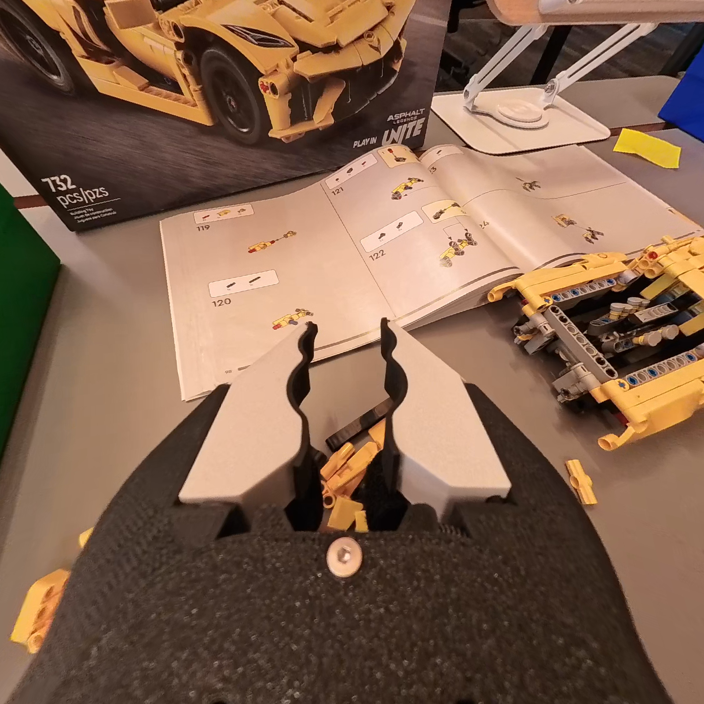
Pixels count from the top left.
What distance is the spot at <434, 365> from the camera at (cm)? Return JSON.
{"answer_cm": 10.2}
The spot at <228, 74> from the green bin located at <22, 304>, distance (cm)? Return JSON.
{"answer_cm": 22.6}
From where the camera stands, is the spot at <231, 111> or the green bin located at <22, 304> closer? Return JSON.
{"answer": "green bin located at <22, 304>"}
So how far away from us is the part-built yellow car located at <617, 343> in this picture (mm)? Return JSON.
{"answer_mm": 192}
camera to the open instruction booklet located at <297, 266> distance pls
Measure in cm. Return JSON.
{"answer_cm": 25.4}
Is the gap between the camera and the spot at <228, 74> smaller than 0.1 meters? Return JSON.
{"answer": false}
